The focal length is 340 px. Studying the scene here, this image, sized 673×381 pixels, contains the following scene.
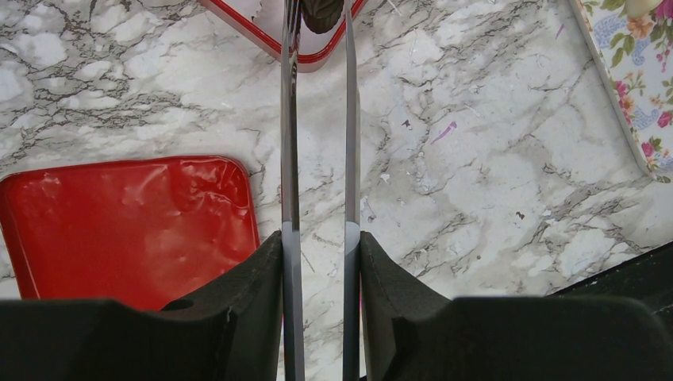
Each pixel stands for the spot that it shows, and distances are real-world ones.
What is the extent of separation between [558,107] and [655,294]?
0.231 m

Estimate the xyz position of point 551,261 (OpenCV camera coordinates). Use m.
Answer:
(0.202, 0.064, 0.325)

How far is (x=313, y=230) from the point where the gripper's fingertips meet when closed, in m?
0.144

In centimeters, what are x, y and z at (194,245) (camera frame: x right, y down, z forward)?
(-11.8, 4.1, 27.8)

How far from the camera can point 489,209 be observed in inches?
12.01

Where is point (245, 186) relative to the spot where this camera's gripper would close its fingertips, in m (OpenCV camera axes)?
(-0.067, -0.025, 0.122)

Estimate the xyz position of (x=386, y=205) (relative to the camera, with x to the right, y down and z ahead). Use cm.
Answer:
(3.9, 0.9, 29.3)

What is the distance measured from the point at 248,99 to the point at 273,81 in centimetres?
2.4

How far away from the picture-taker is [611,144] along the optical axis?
303mm

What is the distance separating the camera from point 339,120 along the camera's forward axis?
0.272 meters

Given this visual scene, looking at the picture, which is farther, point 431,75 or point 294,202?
point 431,75

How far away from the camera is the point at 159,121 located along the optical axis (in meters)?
0.258

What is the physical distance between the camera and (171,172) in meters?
0.262

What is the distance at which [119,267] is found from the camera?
10.83 inches

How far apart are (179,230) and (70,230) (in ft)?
0.271

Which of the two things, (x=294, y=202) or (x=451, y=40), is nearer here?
(x=294, y=202)

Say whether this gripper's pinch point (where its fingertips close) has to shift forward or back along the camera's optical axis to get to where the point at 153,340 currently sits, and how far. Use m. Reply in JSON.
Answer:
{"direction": "back", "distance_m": 0.108}

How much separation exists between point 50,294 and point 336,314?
234 millimetres

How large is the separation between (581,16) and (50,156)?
0.423 metres

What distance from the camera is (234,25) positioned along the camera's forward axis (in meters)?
0.223

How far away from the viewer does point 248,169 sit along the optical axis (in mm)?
273

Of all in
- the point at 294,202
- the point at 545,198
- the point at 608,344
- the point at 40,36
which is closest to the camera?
the point at 608,344

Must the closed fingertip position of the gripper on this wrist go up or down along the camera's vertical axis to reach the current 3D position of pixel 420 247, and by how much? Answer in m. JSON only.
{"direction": "down", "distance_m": 0.028}

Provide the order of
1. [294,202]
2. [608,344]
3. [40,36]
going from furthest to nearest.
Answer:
[40,36] > [294,202] > [608,344]

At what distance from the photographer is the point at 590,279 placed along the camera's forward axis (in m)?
0.337

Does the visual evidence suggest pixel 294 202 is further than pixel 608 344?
Yes

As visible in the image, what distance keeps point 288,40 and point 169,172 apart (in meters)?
0.166
